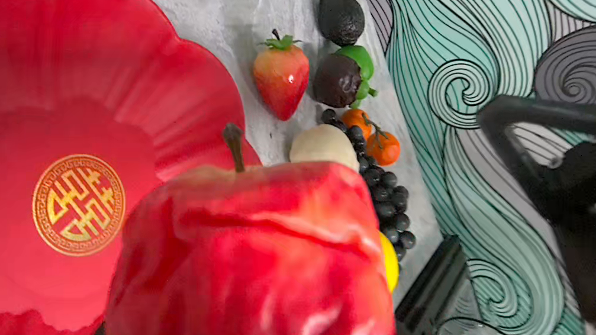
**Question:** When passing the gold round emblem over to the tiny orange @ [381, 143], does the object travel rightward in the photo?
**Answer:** yes

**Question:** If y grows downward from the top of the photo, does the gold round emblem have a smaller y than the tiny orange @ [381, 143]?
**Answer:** no

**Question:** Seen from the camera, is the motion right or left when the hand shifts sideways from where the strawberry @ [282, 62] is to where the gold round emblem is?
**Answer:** left

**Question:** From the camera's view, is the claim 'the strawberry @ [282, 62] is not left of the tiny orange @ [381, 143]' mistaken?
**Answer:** yes

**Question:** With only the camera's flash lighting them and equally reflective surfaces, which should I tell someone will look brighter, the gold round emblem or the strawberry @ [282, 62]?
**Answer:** the gold round emblem

